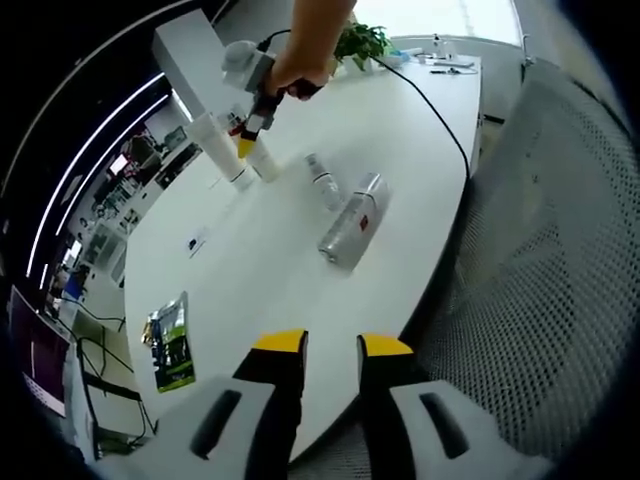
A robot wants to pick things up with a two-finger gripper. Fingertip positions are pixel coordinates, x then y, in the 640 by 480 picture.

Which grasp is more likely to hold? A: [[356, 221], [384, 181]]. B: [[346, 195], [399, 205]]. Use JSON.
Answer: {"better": "B", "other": "finger_hits_object"}

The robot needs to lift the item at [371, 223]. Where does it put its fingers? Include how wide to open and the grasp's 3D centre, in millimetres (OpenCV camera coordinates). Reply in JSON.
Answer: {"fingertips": [[336, 214], [388, 228]], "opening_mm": 71, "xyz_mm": [43, -23, 242]}

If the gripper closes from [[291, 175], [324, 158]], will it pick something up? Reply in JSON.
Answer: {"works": false, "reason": "slips"}

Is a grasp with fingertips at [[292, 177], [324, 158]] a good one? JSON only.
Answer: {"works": false, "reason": "slips"}

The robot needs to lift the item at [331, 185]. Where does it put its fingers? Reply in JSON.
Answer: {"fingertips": [[309, 189], [337, 175]]}

